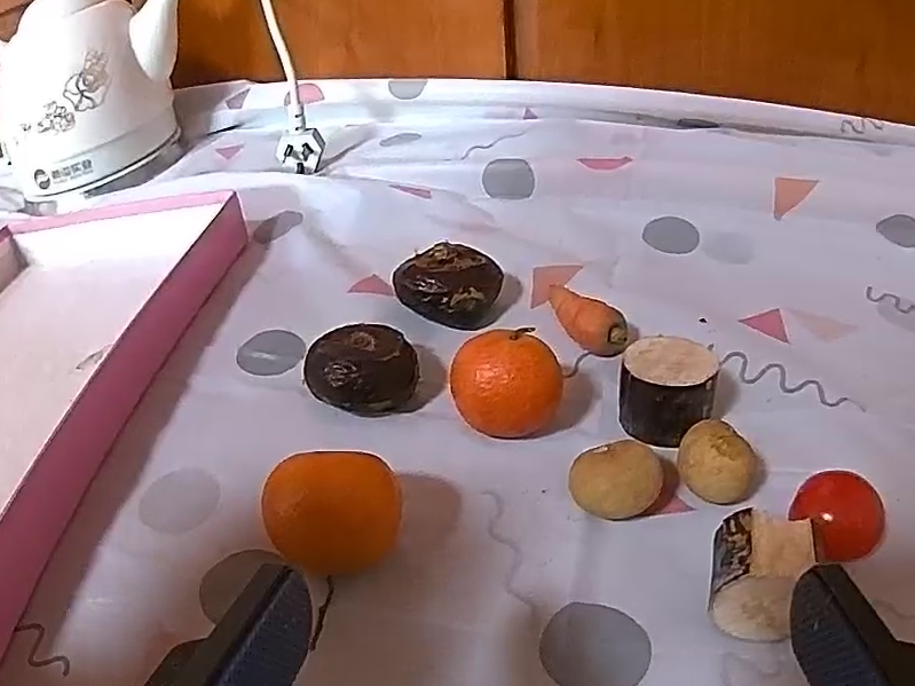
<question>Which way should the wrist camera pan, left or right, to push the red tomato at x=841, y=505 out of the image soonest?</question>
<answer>left</answer>
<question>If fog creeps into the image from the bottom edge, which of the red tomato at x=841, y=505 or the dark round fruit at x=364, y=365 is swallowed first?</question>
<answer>the red tomato</answer>
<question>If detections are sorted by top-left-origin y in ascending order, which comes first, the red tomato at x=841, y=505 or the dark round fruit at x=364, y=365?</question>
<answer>the dark round fruit</answer>
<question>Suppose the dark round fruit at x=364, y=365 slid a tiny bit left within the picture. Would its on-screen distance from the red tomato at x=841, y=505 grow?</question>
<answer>yes</answer>
